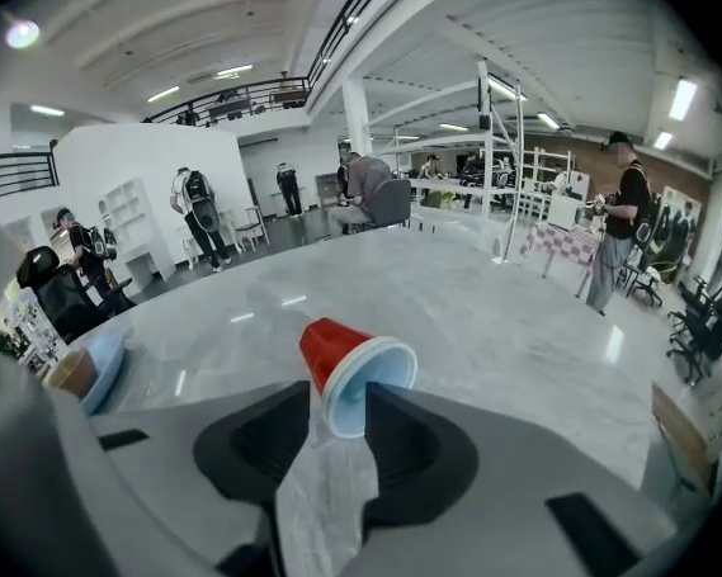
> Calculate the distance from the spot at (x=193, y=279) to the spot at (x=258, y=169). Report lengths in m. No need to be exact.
3.8 metres
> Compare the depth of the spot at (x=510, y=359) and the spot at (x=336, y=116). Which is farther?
the spot at (x=336, y=116)
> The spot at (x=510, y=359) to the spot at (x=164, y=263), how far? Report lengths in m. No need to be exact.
4.4 metres
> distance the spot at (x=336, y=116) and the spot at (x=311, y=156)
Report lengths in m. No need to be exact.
1.4 metres
